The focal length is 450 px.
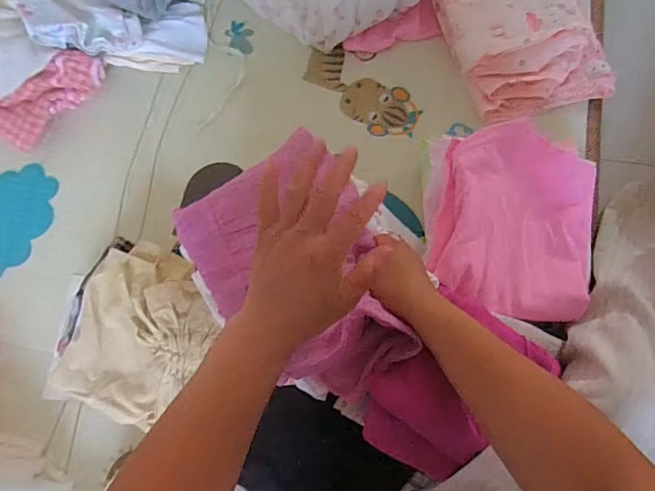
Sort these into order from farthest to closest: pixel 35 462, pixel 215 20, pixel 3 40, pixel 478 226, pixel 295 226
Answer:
pixel 215 20 > pixel 3 40 > pixel 35 462 > pixel 478 226 > pixel 295 226

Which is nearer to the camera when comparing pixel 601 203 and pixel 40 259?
pixel 601 203

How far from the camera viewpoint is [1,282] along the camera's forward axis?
2.072 ft

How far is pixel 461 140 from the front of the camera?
1.680ft

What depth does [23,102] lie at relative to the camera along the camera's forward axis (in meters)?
0.668

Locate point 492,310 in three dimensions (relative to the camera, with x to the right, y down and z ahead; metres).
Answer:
(0.183, 0.072, 0.480)

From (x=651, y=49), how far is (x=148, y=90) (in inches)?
27.38

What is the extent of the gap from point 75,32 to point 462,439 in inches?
27.25

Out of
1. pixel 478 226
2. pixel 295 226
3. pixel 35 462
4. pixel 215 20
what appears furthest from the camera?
pixel 215 20

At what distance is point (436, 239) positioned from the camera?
51.1 cm

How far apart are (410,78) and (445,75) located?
4.9 cm

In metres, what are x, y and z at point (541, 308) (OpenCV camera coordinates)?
(0.237, 0.070, 0.475)

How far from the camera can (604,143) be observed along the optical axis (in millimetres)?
603

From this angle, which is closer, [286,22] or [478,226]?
[478,226]

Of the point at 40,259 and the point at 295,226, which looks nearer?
the point at 295,226

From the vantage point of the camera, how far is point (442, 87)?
24.78 inches

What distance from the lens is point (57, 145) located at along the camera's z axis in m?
0.664

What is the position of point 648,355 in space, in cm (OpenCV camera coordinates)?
(31.3, 10.8, 41.1)

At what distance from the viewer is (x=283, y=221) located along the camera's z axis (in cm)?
36.0

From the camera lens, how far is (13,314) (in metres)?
0.613

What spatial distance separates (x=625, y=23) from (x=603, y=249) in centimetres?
33.7

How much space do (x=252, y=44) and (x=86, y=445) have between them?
0.579 m

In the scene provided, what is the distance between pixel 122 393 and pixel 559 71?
669 mm
